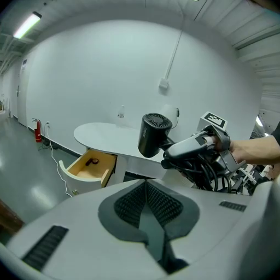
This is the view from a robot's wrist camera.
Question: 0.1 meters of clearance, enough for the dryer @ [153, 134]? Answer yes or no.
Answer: Yes

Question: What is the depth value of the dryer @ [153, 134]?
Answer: 0.176 meters

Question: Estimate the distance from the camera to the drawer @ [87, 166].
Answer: 0.528 meters

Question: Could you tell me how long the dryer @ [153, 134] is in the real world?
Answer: 0.116 meters

